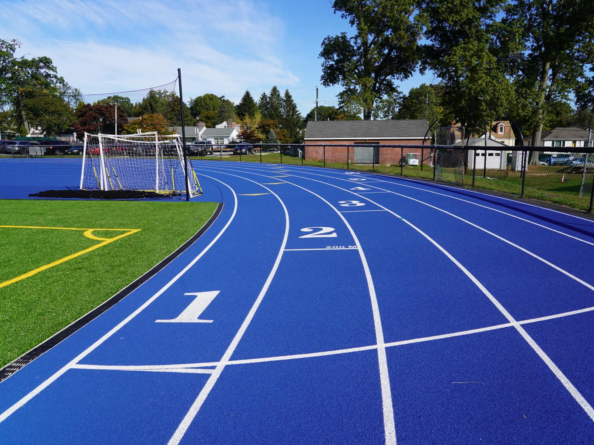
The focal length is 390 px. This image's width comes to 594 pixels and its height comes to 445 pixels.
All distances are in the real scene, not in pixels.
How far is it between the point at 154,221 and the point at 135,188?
9.39m

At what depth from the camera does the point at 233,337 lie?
519 centimetres

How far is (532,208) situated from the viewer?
535 inches

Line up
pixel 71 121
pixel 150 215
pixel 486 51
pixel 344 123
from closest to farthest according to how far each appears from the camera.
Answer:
pixel 150 215 → pixel 486 51 → pixel 344 123 → pixel 71 121

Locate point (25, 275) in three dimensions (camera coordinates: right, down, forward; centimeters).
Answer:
(-501, 98, 738)

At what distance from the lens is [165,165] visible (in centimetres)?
3164

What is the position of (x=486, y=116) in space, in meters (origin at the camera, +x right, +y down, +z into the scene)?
(16.10, -8.99, 32.88)

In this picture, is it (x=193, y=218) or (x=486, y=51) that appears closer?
(x=193, y=218)

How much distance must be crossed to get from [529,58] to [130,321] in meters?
38.5

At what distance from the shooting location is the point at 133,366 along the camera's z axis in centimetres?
458

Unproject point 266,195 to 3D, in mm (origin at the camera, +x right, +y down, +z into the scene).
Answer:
(-1422, -1242, 18214)

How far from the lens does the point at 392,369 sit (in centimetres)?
441

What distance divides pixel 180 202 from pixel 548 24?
106 feet

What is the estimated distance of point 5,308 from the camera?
590 centimetres

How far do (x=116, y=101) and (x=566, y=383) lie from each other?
78.7m

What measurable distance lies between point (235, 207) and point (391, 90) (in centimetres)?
4072

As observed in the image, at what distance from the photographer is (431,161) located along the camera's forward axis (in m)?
35.3

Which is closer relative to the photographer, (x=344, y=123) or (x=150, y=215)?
(x=150, y=215)

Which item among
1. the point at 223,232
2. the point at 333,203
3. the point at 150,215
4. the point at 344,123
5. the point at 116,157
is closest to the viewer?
the point at 223,232

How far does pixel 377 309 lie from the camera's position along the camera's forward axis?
19.6ft

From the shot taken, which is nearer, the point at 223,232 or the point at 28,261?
the point at 28,261

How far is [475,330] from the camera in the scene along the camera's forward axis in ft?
17.1

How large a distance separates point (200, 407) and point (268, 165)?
108ft
